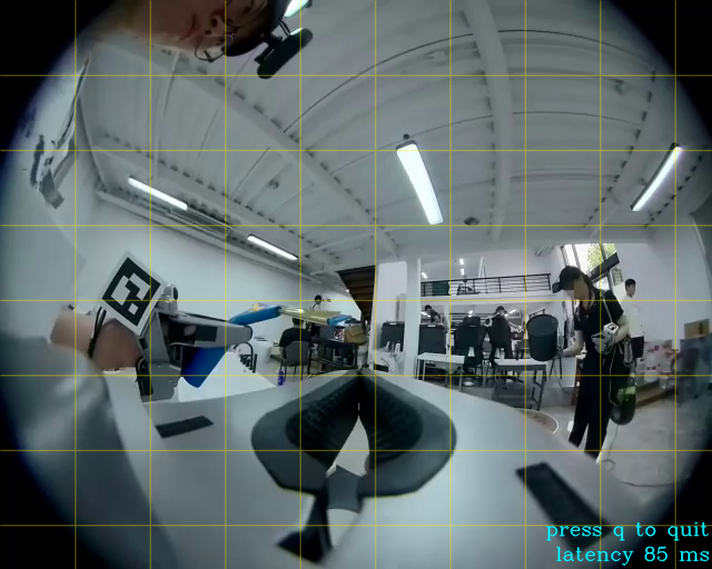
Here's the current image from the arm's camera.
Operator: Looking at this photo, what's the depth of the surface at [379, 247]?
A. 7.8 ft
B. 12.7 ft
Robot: B.
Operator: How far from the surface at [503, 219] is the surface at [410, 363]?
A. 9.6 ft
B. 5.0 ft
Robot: A.
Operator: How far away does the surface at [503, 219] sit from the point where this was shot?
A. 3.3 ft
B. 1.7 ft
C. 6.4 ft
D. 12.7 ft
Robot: C.
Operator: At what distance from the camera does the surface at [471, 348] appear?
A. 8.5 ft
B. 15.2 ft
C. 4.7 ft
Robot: A.
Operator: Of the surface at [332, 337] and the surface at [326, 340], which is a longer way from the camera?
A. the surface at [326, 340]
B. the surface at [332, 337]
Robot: B.
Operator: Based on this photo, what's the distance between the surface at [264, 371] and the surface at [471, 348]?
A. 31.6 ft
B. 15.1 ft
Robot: B.
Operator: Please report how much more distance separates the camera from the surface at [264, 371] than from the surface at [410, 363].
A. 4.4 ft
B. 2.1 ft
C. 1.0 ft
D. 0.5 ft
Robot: B.
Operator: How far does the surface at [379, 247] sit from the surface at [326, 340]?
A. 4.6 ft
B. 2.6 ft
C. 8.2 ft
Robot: C.
